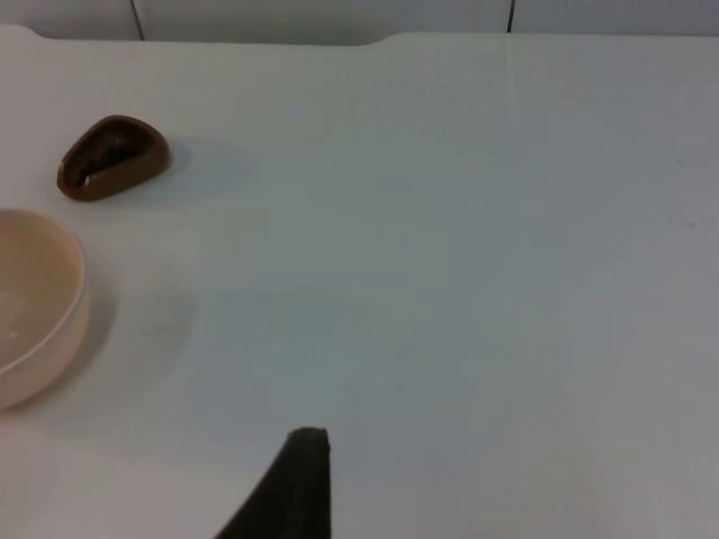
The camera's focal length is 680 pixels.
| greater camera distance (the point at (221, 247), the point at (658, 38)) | The point at (658, 38) |
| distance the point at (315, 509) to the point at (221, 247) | 45.3 cm |
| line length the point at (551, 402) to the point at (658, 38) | 46.1 cm |
